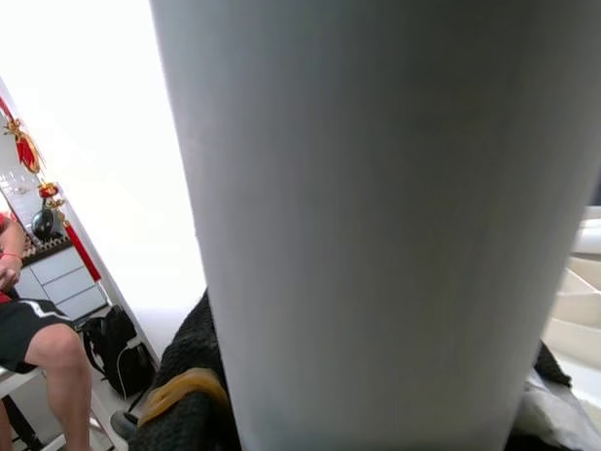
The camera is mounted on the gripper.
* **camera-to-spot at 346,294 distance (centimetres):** 5
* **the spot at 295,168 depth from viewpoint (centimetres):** 4
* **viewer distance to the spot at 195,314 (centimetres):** 8
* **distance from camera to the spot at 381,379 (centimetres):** 6
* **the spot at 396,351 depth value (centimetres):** 5
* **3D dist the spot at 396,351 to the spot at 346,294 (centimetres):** 1
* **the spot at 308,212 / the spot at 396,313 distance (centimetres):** 2
